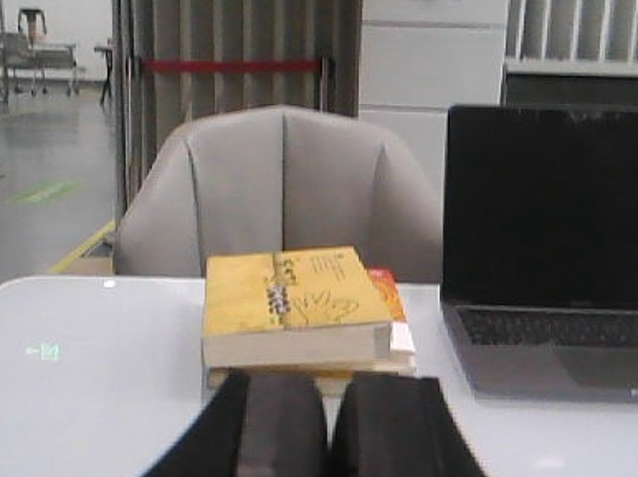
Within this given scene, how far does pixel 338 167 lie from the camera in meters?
1.221

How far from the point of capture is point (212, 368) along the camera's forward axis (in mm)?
634

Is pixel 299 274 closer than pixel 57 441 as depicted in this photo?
No

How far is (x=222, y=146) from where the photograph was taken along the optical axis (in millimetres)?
1200

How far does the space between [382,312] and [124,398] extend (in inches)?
8.44

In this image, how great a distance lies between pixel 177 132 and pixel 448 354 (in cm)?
65.2

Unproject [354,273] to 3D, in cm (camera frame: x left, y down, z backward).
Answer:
(-3.2, 3.2, -73.7)

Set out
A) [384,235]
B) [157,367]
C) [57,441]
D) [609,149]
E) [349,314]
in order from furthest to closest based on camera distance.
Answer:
[384,235]
[609,149]
[157,367]
[349,314]
[57,441]

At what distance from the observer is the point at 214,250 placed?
3.916 feet

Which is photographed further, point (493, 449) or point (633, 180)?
point (633, 180)

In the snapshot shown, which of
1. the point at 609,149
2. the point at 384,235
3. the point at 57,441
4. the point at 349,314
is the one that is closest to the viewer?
the point at 57,441

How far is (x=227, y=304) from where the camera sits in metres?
0.671

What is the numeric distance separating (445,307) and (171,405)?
1.069ft

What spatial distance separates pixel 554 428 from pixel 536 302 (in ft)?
0.865

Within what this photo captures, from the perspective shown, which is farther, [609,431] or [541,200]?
[541,200]

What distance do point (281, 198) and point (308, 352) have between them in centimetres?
64.6

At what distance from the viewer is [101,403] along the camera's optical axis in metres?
0.632

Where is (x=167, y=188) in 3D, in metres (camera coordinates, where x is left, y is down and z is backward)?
(0.214, -0.070, -1.152)

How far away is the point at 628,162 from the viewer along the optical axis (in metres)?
0.838

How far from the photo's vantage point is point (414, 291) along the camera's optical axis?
0.910 m

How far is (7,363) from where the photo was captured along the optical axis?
70.2 cm

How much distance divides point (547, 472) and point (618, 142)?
422 mm

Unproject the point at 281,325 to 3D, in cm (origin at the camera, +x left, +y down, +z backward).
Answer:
(2.8, 6.7, -61.8)
